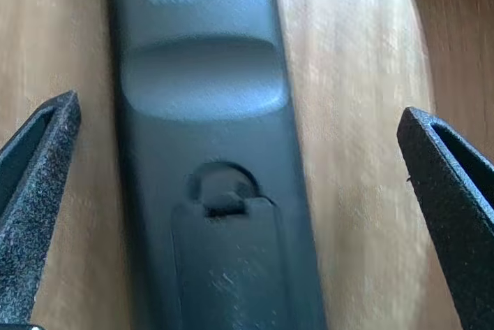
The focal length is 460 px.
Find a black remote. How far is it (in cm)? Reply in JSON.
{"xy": [230, 313], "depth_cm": 9.9}
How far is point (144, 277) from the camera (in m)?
0.104
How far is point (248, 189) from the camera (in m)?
0.106
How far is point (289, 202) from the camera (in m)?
0.107
